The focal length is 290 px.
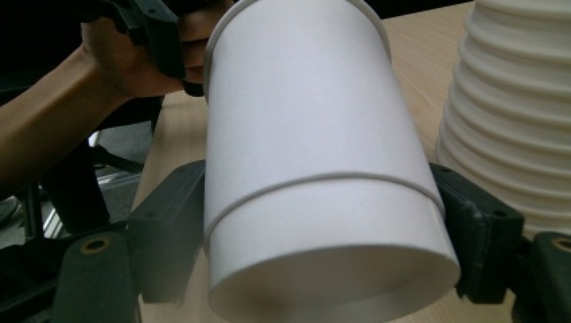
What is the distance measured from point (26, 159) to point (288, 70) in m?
0.261

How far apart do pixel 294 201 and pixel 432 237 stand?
2.9cm

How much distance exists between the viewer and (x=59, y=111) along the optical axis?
0.728 ft

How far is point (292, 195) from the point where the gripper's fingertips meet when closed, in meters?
0.057

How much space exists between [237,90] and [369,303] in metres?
0.069

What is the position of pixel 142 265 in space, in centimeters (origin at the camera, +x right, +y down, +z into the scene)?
(-3.2, 2.4, 6.6)

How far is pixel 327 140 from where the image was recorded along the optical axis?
2.41 inches

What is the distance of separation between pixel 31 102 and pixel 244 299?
247 mm

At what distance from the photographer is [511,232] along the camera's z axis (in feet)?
0.199

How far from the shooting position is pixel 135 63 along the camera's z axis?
0.208 m

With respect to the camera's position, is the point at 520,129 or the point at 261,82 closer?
the point at 261,82

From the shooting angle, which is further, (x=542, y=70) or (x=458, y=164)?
(x=458, y=164)

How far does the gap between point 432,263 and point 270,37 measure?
6.8cm

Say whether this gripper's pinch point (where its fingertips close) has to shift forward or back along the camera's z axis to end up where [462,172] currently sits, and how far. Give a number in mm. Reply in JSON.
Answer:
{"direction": "forward", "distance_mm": 40}

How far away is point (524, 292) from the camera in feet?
0.205

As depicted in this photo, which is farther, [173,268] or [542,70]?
[542,70]

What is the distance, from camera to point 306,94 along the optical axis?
6.9cm

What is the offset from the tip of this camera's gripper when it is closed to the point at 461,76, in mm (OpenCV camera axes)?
(77, -48, 30)

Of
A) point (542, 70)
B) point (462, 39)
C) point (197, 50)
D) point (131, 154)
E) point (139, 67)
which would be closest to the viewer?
point (542, 70)

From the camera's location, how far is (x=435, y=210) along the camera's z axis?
0.206 ft

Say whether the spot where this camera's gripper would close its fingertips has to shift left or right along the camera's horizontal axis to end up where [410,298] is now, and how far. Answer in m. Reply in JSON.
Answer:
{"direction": "right", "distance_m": 0.024}

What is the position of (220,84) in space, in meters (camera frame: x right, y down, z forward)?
(-0.019, -0.022, 0.085)

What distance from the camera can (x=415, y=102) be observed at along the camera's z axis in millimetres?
271

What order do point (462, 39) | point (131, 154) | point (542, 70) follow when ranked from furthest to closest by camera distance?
point (131, 154), point (462, 39), point (542, 70)

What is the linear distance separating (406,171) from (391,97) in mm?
24

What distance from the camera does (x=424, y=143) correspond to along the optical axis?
0.223 meters

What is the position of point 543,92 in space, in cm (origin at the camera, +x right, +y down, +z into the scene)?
(9.4, -2.5, 10.6)
